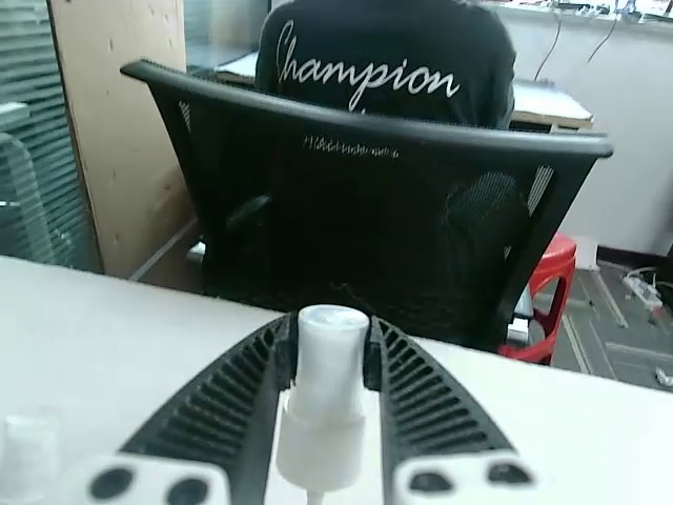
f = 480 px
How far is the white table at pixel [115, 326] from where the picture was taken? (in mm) Roughly 423 millimetres from the viewpoint.
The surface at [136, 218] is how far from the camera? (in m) 1.182 metres.
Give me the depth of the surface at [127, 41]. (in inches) The camera is 41.5 inches from the surface at [127, 41].
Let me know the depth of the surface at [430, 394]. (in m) Approximately 0.099 metres.
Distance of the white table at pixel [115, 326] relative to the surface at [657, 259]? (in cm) Approximately 221.2 centimetres.
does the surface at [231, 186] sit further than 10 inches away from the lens yep
